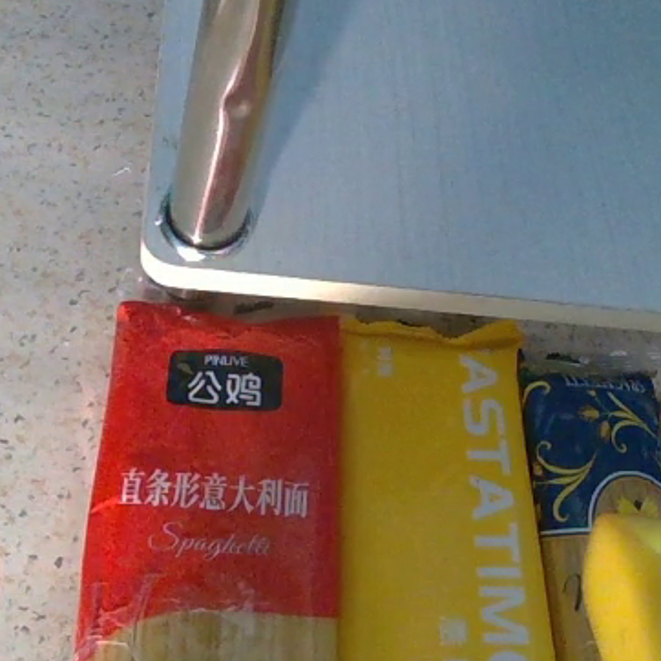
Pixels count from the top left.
If you numbered the red pack @ (210, 565) and the yellow pack @ (446, 645) from left to right, which would get number 1: the red pack @ (210, 565) or the yellow pack @ (446, 645)? Return JSON.
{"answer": "the red pack"}

If the gripper moved a little to the left in this view, would it get closer to the yellow pack @ (446, 645)? Return JSON.
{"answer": "no"}

Does the red pack @ (210, 565) fall inside the left half of the frame? Return JSON.
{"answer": "yes"}

